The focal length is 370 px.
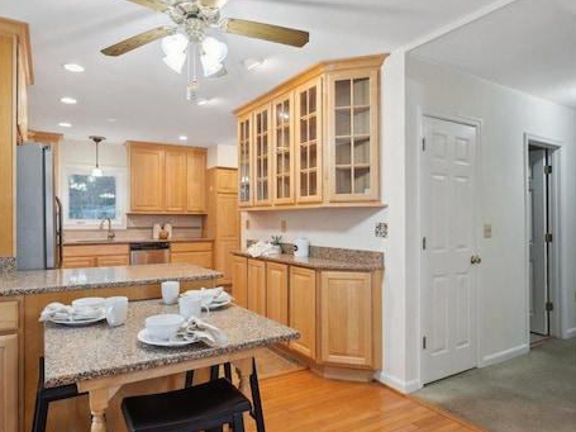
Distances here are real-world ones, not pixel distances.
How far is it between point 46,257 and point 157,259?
10.5 ft

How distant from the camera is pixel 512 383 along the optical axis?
302 cm

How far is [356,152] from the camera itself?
308cm

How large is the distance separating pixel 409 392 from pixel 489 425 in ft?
1.64

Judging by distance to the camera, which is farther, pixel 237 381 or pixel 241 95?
pixel 241 95

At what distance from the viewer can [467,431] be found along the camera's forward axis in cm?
232

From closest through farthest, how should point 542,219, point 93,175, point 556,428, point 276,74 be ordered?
point 556,428 < point 276,74 < point 542,219 < point 93,175

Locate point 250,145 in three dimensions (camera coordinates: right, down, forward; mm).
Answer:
(-438, -787, 4077)

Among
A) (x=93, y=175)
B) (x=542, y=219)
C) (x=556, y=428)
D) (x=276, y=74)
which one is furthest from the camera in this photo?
(x=93, y=175)

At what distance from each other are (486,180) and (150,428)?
10.6 feet

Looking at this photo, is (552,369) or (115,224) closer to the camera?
(552,369)

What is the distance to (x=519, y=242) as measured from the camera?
3624mm

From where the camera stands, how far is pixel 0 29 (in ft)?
7.00

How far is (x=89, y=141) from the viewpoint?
5585 mm

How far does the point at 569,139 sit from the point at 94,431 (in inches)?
195

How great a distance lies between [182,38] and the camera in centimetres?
186

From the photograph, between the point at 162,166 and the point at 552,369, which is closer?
the point at 552,369

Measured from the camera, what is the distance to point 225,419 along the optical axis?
48.6 inches

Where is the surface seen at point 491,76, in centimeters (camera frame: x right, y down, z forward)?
(170, -118, 333)

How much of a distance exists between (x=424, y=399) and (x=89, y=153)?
18.2ft

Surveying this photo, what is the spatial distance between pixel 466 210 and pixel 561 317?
77.0 inches

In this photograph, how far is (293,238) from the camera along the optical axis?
3.92 metres

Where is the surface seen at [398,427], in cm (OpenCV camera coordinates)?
(65, 127, 231)
